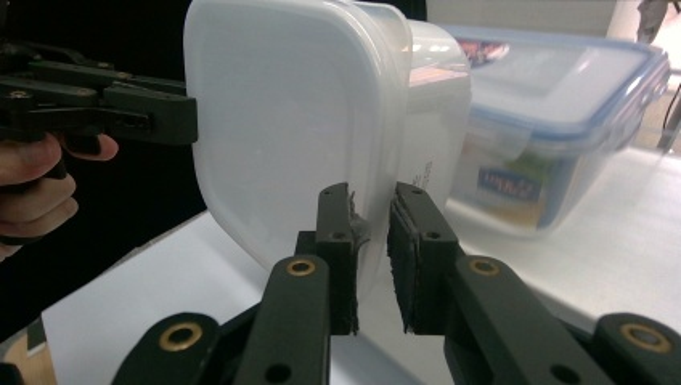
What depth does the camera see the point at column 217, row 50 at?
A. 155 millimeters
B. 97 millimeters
A. 155 millimeters
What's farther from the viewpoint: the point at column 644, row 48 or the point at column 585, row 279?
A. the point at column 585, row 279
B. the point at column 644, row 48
B. the point at column 644, row 48
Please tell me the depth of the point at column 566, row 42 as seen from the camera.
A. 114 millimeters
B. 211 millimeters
B. 211 millimeters
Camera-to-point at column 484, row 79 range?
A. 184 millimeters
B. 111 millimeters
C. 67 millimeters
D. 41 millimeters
A. 184 millimeters
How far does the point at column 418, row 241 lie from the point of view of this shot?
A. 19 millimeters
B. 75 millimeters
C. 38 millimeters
B. 75 millimeters
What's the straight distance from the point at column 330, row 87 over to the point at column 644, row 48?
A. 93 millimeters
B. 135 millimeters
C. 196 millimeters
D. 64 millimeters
C. 196 millimeters
